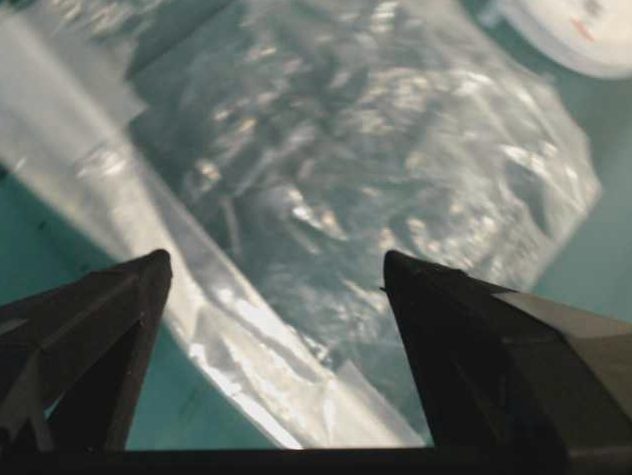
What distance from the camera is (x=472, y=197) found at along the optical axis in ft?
0.975

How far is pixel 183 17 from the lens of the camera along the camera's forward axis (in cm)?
24.4

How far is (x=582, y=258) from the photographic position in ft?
1.072

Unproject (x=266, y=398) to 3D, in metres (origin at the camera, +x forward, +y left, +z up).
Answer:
(0.231, 0.018, -0.059)

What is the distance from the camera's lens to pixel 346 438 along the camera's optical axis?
9.57 inches

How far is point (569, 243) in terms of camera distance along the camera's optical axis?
12.77 inches

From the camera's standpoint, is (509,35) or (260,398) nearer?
(260,398)

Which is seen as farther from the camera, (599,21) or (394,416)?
(599,21)

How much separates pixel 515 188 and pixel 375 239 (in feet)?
0.288

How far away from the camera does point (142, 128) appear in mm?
227

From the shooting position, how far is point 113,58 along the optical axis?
0.744 ft

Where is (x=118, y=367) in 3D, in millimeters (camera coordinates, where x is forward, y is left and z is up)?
(128, 40, -26)

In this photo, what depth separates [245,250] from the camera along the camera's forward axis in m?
0.239

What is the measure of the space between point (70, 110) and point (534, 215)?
219mm

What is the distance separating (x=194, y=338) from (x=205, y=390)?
19mm

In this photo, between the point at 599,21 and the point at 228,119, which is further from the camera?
the point at 599,21

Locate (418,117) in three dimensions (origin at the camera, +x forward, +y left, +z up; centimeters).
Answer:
(29.1, -4.7, 5.5)

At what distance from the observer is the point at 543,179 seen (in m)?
0.323

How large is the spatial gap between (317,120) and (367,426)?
0.125m

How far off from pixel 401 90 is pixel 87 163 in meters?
0.144

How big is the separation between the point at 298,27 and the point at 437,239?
0.110 metres
